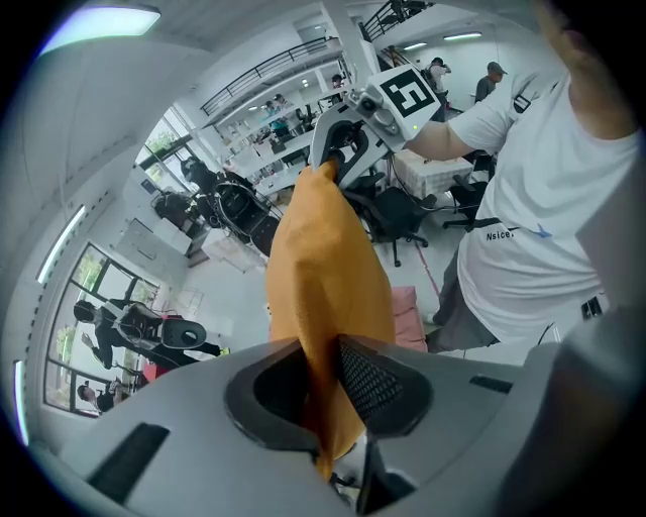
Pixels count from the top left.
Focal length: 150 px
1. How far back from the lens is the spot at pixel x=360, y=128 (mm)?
162mm
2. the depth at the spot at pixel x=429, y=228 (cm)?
159.7cm
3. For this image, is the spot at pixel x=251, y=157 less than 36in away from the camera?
nope
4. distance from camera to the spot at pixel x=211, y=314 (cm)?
210.1cm
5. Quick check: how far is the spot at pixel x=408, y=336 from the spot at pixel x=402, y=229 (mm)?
852mm
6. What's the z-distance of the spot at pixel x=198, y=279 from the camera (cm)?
275.9cm
